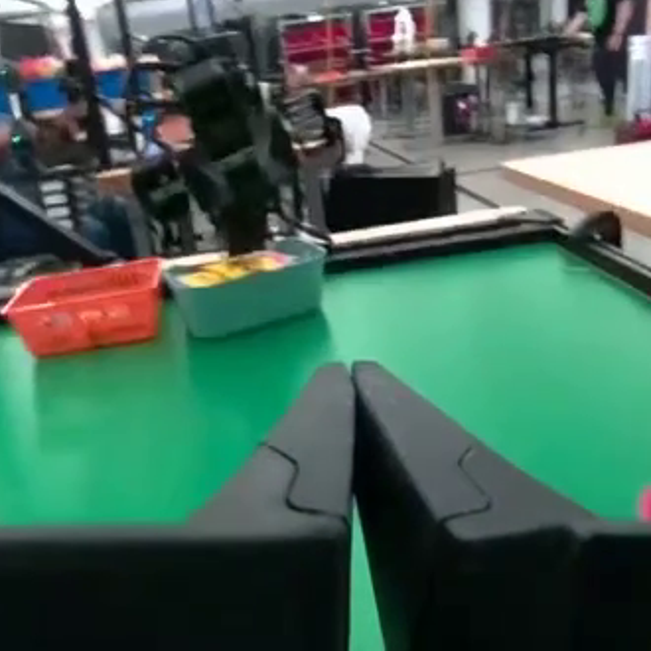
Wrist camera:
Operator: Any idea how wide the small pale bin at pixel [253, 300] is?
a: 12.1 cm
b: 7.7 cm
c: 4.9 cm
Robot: b: 7.7 cm
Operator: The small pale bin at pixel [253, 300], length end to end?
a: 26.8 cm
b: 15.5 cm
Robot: b: 15.5 cm
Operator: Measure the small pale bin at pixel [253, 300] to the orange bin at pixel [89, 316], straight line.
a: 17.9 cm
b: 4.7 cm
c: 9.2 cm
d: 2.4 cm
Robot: a: 17.9 cm
